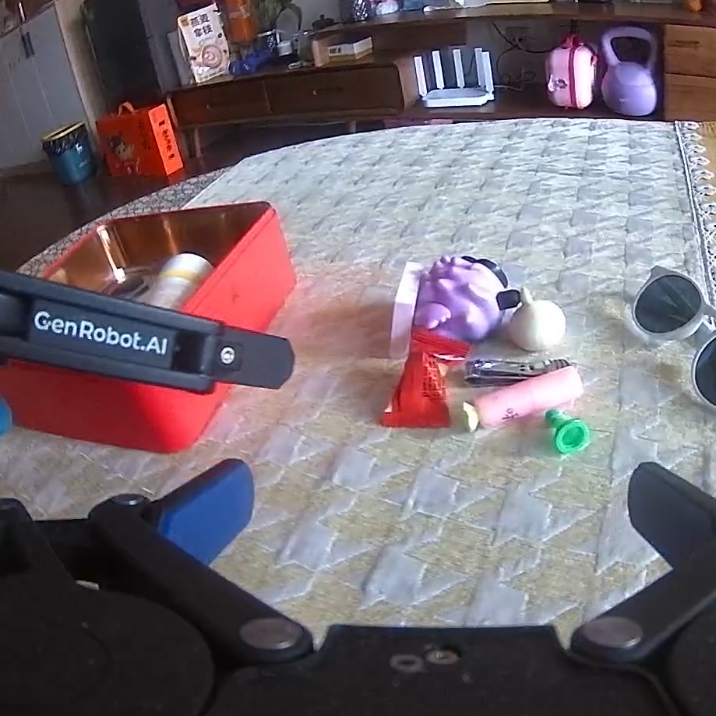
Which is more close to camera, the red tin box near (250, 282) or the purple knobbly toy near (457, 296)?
The purple knobbly toy.

